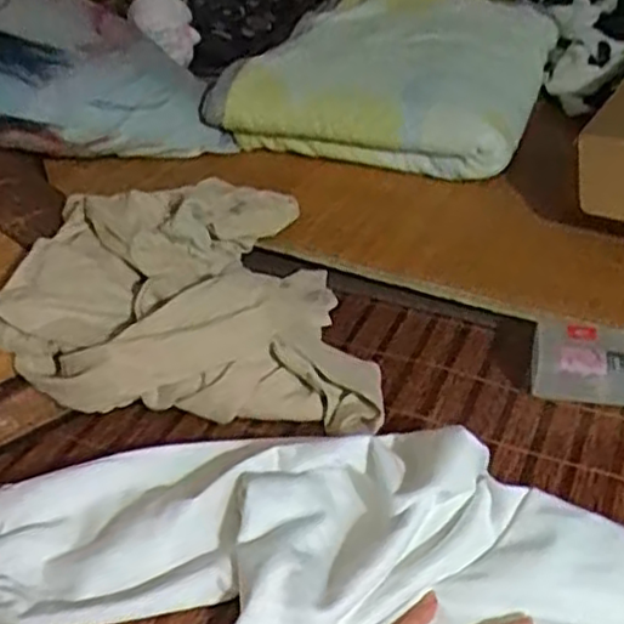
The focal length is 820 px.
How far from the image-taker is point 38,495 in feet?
1.869

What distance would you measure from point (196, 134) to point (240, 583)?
0.545m

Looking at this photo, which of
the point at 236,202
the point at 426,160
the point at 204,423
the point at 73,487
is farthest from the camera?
the point at 426,160

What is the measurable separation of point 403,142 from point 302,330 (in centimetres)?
30.9

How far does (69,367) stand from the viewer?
0.612 meters

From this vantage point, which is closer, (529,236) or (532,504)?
(532,504)

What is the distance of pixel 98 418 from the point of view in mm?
641

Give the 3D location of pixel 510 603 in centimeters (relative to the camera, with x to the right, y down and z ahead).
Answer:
(12.3, 18.1, 49.8)

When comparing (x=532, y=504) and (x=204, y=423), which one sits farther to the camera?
(x=204, y=423)

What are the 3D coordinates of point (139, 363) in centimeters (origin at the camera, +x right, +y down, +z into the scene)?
(-12.3, 3.7, 59.1)

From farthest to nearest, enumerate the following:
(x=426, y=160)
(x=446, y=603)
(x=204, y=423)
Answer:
(x=426, y=160), (x=204, y=423), (x=446, y=603)

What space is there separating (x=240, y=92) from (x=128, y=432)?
40.5 centimetres

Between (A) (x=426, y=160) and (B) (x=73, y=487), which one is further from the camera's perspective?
(A) (x=426, y=160)

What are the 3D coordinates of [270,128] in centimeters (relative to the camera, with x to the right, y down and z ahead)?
(-4.4, -19.4, 87.8)

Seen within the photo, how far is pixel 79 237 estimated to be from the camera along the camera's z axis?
2.315ft

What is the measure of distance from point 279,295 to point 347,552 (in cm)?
21.8

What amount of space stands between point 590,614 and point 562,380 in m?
0.195

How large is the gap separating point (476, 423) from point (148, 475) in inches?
9.81

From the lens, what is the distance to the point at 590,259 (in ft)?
2.443

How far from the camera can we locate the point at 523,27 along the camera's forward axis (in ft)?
3.482

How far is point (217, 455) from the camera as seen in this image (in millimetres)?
599

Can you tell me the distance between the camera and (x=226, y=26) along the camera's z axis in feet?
3.890

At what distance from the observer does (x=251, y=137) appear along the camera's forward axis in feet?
2.923
